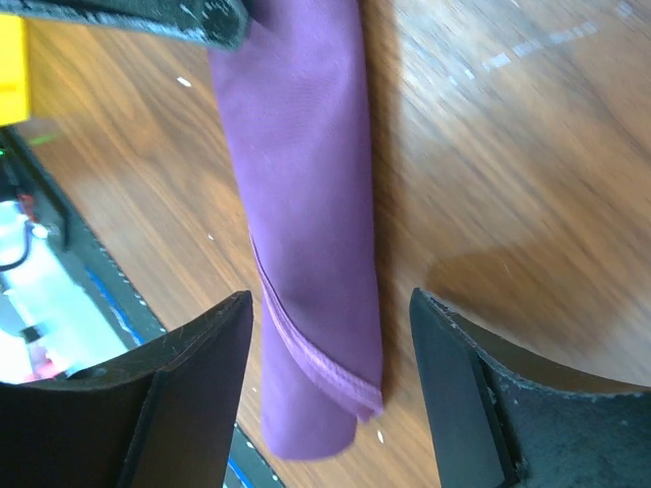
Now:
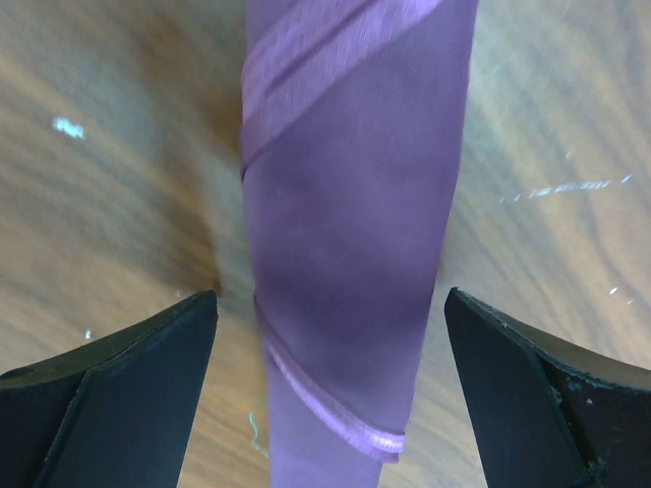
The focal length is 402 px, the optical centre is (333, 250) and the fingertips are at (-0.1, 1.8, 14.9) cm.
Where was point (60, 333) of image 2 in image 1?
[196, 235]
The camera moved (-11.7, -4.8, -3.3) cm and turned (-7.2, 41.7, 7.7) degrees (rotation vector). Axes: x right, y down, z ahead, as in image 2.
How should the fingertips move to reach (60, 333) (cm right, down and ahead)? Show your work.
Same point in image 1: (196, 235)
Lens distortion: small
With the camera's turn undone = (196, 235) rotated by (7.2, -41.7, -7.7) degrees = (-394, 212)
Shift in x = -394 − 60 = -454 px
Pixels from centre = -394 − 333 = -727 px
Depth = (focal length × move right − pixels from centre × move ahead) ÷ shift = (402 × (-11.7) − (-727) × (-3.3)) ÷ (-454) = (-4703.4 − 2399.1) ÷ (-454) = -7102.5 ÷ (-454) = 15.6 cm
Right of the camera ≈ -10.8 cm
Down from the camera ≈ 3.3 cm
Offset = (right, down, depth) − fingertips = (-10.8, 3.3, 15.6) − (-0.1, 1.8, 14.9) = (-10.7, 1.5, 0.7) cm
Between the fingers? no
